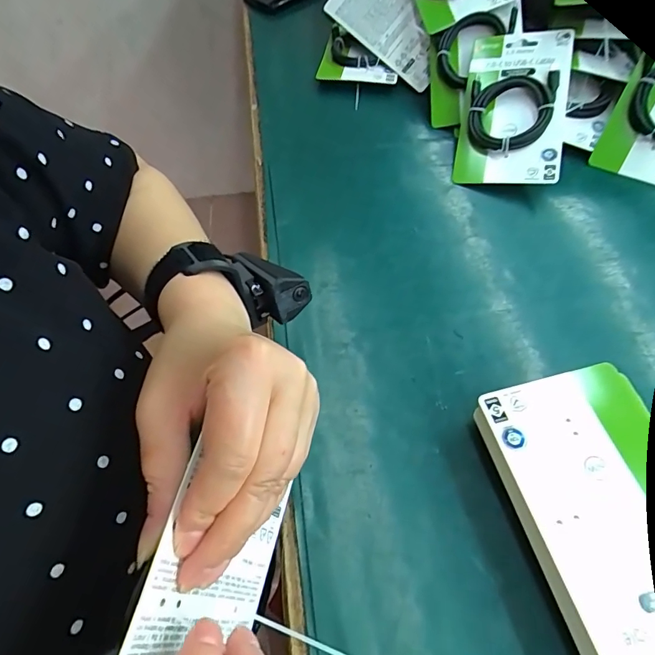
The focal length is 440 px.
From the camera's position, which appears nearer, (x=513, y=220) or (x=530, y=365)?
(x=530, y=365)

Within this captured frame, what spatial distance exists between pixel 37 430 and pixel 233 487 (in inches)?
3.43

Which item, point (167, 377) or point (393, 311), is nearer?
point (167, 377)

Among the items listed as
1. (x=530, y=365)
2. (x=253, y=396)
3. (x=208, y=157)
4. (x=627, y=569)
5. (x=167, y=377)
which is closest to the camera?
(x=253, y=396)

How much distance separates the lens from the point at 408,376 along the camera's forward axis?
34.1cm

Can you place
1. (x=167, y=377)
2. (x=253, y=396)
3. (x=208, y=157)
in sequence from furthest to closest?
(x=208, y=157) → (x=167, y=377) → (x=253, y=396)

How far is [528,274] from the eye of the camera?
38.7 centimetres

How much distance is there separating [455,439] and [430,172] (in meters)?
0.287

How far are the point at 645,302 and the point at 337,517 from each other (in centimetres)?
32.0

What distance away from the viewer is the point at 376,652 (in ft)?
0.822

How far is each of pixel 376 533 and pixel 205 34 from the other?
1105 mm

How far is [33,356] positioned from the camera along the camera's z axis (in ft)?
0.607

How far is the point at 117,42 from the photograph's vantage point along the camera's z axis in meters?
1.205

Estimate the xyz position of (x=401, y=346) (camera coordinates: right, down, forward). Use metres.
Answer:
(0.061, 0.016, 0.355)

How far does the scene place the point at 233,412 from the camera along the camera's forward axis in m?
0.162

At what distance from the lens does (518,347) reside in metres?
0.351

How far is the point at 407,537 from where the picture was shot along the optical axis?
28.2 cm

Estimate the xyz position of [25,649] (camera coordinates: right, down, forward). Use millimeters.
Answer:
(-121, 129, 175)

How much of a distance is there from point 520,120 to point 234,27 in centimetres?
72.7

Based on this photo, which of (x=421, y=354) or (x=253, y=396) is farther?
(x=421, y=354)

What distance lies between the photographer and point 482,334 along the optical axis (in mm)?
358

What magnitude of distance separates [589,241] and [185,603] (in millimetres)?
437

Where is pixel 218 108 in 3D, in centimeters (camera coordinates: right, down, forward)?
(-29.3, -58.9, 117.2)
